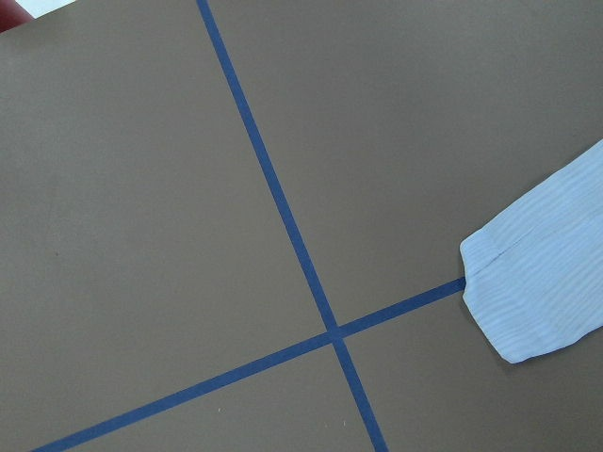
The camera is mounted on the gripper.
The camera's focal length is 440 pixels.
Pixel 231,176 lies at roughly 16 in from the camera.
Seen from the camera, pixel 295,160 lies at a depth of 16 in.
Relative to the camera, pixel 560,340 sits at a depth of 14 in.
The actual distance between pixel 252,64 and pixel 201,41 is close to 2 in.
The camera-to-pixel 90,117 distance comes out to 17 in.
